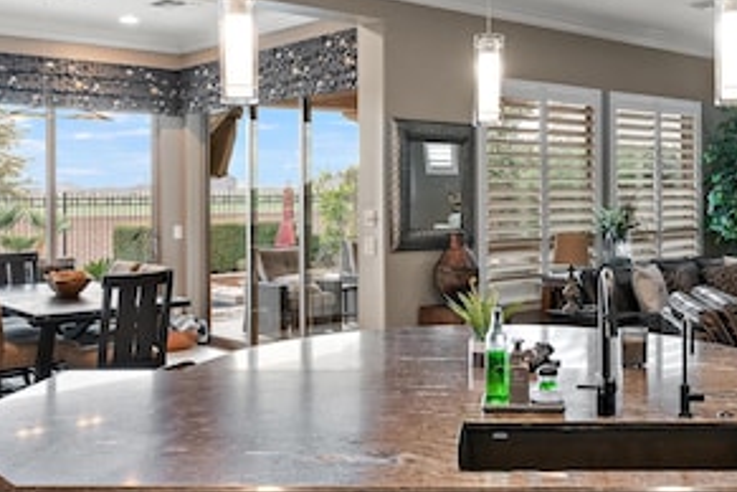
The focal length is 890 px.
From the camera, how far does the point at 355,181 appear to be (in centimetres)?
693

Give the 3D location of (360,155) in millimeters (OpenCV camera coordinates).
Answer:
(-37, -616, 6100)

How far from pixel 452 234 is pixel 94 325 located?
8.28 ft

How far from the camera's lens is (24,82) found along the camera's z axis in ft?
26.4

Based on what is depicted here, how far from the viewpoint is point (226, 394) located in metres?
2.68

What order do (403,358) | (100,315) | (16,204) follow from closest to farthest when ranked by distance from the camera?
(403,358) < (100,315) < (16,204)

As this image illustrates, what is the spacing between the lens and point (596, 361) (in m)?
2.88

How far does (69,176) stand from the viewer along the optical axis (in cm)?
862

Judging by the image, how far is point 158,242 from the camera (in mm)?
9165

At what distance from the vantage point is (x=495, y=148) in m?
6.72

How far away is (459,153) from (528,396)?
416 cm

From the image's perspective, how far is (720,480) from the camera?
69.4 inches

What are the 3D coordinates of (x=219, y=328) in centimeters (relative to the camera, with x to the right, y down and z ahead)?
(-139, 77, 890)

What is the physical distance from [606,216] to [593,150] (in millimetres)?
614

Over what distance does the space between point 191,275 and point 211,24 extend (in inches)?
100.0

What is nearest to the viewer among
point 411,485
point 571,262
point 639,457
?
point 411,485

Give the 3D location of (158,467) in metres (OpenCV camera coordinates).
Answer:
(-0.44, 0.47, 2.01)

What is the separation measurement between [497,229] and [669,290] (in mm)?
1461

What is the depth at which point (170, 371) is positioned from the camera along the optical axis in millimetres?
3045

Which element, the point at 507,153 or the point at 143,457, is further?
the point at 507,153

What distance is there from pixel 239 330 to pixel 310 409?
20.4ft
